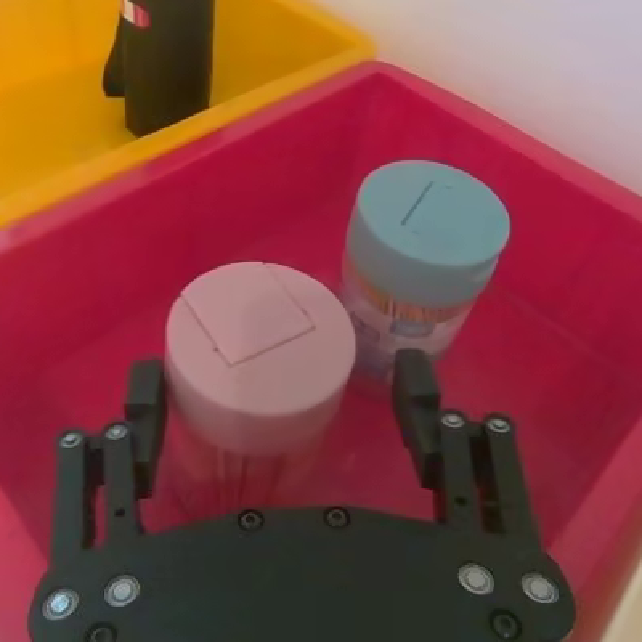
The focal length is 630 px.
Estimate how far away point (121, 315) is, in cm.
24.8
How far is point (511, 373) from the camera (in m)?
0.252
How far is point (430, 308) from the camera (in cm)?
19.6
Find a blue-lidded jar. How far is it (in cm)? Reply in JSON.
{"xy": [427, 249], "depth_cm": 18.5}
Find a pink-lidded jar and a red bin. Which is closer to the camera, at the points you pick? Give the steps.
Pink-lidded jar: at (260, 368), depth ≈ 16.0 cm
Red bin: at (637, 275), depth ≈ 23.3 cm
Comparison: 16.0 < 23.3
Closer: pink-lidded jar
